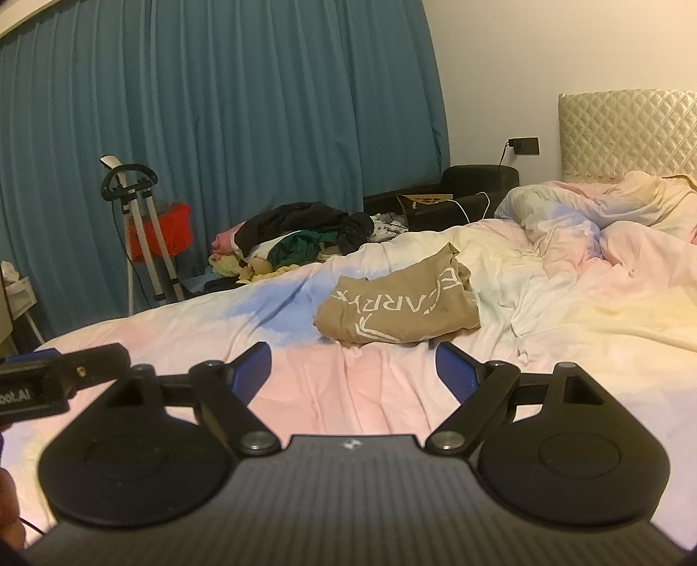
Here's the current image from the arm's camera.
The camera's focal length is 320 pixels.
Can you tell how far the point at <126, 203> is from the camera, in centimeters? It's about 96.9 centimeters away.
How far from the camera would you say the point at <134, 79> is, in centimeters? I'd say 122.3 centimeters.
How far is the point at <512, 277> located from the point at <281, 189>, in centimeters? That's roughly 143.1 centimeters.
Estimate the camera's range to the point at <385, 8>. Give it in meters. 1.560 meters or so.
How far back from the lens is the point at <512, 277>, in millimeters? It's about 532 millimeters away.
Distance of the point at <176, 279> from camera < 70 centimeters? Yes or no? No
